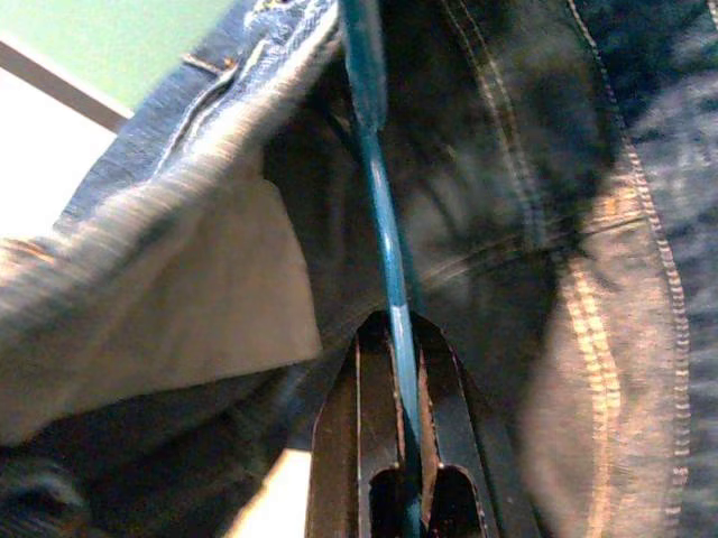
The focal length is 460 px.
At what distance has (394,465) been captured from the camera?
6.6cm

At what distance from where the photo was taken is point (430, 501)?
2.73 inches

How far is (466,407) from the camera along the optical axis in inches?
2.97

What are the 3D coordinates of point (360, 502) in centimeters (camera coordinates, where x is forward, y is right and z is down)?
(6.4, 0.0, 3.4)

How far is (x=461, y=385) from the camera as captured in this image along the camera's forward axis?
0.079 meters

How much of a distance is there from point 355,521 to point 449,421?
0.021m

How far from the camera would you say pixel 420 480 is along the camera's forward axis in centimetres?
6.9

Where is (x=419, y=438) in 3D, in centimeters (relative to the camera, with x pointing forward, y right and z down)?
(7.3, 0.9, 2.8)

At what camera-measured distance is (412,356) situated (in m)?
0.084

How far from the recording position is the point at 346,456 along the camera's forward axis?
0.069 meters

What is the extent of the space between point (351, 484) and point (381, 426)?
1.0cm

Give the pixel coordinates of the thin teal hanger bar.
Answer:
(376, 191)

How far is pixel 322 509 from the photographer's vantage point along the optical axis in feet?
0.208
